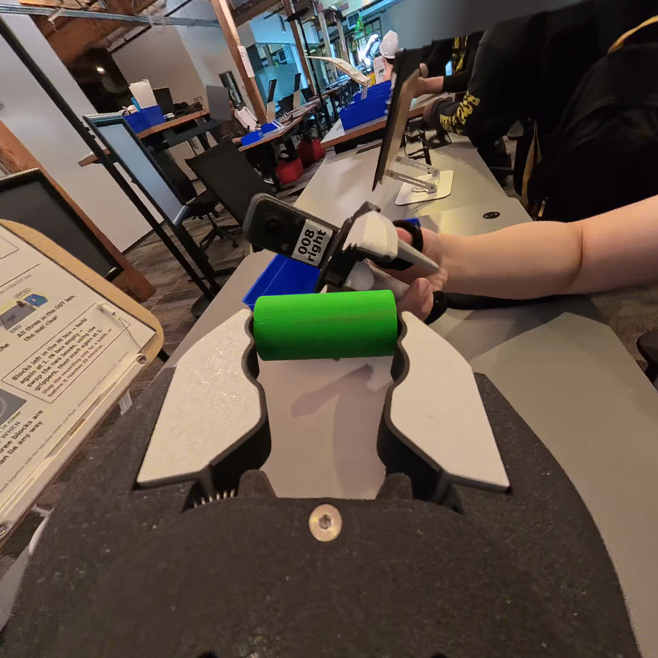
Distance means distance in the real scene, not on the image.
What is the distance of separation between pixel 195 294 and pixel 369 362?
8.350 feet

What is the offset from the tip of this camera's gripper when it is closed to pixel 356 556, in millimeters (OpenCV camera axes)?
(5, 45, -99)

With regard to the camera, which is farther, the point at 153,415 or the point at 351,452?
the point at 351,452

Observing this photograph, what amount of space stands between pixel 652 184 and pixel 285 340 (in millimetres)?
1033

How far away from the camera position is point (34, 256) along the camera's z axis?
1.087ft

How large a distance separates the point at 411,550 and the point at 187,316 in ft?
8.397

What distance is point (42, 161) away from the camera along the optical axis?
3.613m

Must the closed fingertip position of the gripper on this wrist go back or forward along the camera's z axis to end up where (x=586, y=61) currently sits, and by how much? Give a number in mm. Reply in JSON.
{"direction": "forward", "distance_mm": 555}

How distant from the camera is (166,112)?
2.210 m

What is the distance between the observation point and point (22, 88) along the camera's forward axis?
3.524 meters

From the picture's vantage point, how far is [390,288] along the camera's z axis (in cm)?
23.5

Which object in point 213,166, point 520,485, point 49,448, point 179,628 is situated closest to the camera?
point 179,628

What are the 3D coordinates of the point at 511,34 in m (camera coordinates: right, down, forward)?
(0.512, -0.824, 0.773)

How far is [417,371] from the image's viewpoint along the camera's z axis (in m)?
0.090

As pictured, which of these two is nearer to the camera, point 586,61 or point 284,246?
point 284,246

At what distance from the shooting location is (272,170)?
13.712 feet

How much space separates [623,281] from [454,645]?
0.448m

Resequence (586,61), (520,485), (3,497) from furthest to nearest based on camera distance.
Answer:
(586,61), (3,497), (520,485)

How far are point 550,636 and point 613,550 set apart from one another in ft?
0.959

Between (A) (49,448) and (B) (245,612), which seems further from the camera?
(A) (49,448)

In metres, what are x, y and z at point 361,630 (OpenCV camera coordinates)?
(0.004, 0.042, 0.038)

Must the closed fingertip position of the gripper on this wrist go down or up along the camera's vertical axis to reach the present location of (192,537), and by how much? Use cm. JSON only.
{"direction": "down", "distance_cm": 4.3}

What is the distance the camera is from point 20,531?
1.291 metres

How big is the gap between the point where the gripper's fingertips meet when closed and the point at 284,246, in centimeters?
14.4

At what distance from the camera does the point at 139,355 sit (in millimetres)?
368

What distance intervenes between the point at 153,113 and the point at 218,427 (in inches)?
102.66

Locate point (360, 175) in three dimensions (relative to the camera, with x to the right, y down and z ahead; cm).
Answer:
(14.5, -69.9, 126.1)
